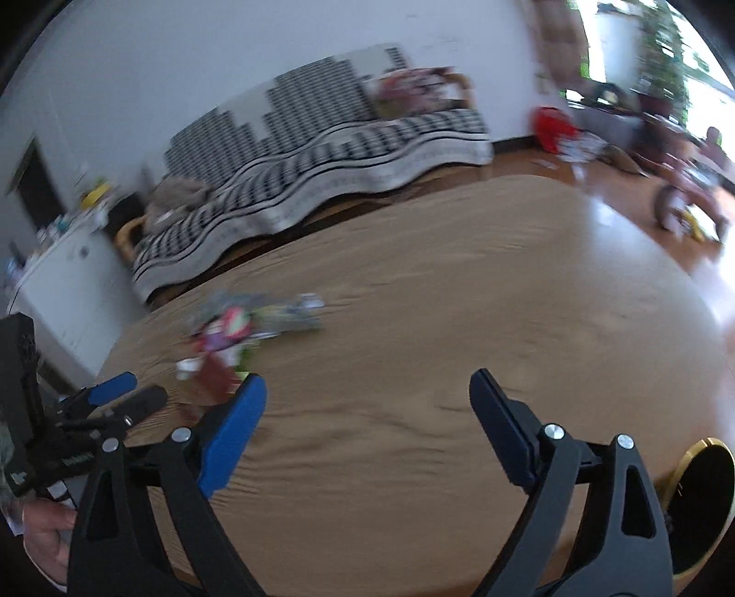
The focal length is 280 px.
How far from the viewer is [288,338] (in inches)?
13.15

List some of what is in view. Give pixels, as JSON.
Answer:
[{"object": "glossy wooden floor", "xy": [680, 244]}]

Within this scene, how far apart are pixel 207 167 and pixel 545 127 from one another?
218.5 cm

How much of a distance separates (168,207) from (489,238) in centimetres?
148.0

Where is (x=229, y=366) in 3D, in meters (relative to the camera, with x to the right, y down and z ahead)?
(-0.157, 0.074, 0.285)

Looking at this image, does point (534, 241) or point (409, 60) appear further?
point (409, 60)

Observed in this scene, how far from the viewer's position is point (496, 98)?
139.5cm

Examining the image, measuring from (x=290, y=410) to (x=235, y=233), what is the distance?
856 millimetres

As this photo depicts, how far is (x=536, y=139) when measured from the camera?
62.74 inches

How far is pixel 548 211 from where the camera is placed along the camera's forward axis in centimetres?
35.9

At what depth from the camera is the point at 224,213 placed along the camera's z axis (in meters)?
0.894

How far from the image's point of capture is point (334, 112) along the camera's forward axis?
1.163 metres

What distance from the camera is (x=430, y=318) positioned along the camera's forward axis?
29.1cm

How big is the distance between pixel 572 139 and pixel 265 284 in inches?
87.03

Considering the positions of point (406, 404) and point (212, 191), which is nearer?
point (406, 404)

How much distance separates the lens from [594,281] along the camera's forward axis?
0.807ft

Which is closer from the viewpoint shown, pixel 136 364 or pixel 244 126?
pixel 136 364

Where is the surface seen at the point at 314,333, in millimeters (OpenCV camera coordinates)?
(-65, 38, 327)
